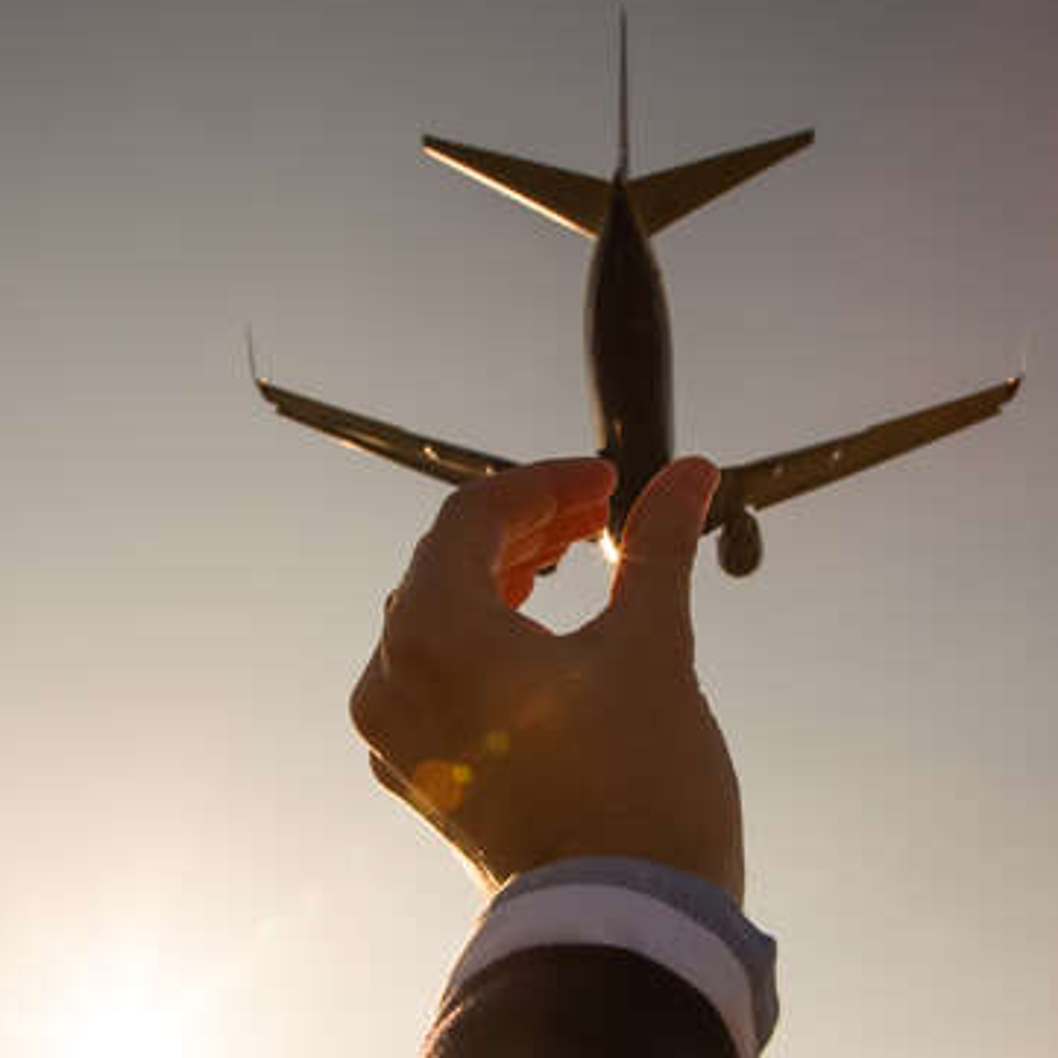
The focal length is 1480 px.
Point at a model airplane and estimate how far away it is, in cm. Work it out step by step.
Position in the image: (640, 338)
Opposite edges: (247, 338), (980, 420)
Size in the image = sqrt((980 - 247)^2 + (420 - 338)^2) = 738 px
Real size ≈ 18.0 cm
Distance = focal length * real size / size in the image = 1480 * 18.0 / 738 = 36.1 cm
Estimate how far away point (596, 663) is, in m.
0.057
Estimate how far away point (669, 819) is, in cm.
5.5
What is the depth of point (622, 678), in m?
0.057
